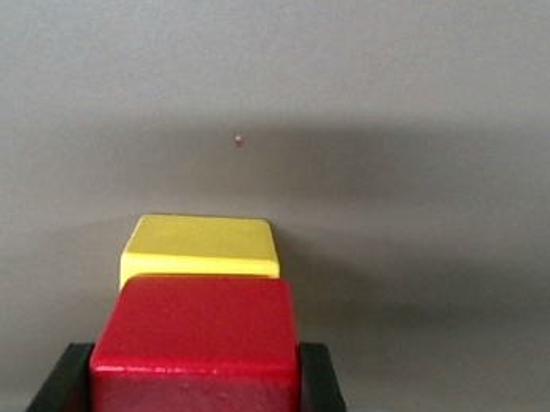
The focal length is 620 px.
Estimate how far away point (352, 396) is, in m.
0.25
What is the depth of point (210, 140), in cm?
23.2
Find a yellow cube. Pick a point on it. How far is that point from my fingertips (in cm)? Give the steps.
Where the fingertips would meet: pixel (195, 376), depth ~ 16.4 cm
Yellow cube: pixel (197, 247), depth ~ 19.8 cm
Ahead = object depth - fingertip depth = 19.8 - 16.4 = 3.4 cm
Right of the fingertips ~ -0.1 cm
Down from the fingertips ~ -2.9 cm
Straight-line distance = sqrt(ahead**2 + right**2 + down**2) = sqrt(3.4**2 + (-0.1)**2 + (-2.9)**2) = 4.5 cm
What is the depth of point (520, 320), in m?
0.25
